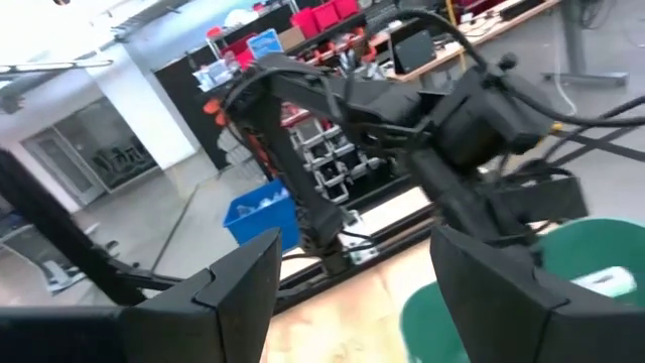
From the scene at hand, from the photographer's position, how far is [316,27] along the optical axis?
6.511 ft

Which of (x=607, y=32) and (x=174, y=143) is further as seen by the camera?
(x=174, y=143)

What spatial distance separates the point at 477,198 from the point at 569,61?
11.028ft

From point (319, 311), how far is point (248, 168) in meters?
2.254

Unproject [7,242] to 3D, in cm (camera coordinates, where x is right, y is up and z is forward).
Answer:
(-266.5, -50.2, 271.6)

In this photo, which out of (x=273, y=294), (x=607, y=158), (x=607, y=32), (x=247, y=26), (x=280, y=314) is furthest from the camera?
(x=247, y=26)

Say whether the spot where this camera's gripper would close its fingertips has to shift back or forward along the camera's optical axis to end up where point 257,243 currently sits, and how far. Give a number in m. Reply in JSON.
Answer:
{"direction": "back", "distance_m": 0.020}

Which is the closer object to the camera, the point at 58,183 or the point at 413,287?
the point at 413,287

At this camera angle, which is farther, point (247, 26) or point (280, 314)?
point (247, 26)

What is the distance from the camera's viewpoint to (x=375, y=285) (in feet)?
1.937

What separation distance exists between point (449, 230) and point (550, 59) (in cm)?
378.8

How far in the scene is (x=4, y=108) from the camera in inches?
159.79

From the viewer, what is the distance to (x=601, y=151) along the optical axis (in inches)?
74.59

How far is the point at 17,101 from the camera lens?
4123 millimetres

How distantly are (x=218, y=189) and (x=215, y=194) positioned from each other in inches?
4.27

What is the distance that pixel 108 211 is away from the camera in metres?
4.982

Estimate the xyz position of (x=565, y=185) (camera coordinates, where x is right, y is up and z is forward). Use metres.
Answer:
(0.203, -0.002, 0.270)

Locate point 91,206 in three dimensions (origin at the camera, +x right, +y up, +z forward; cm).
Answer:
(-350.5, -35.2, 485.3)

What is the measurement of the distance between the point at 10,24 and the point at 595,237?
15.437ft

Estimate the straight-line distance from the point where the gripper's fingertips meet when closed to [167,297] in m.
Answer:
0.063

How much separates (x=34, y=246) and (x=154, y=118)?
92.54 inches

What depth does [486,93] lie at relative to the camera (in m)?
0.243

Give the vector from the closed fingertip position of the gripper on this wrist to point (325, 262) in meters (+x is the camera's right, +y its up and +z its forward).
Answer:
(-0.008, -0.136, 0.523)

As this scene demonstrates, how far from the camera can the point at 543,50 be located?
3252 mm

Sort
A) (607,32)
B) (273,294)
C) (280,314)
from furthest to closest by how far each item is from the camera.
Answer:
1. (607,32)
2. (280,314)
3. (273,294)

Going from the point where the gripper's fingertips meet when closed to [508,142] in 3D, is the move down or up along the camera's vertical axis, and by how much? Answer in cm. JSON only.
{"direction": "up", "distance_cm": 4.9}

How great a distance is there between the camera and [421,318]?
387 mm
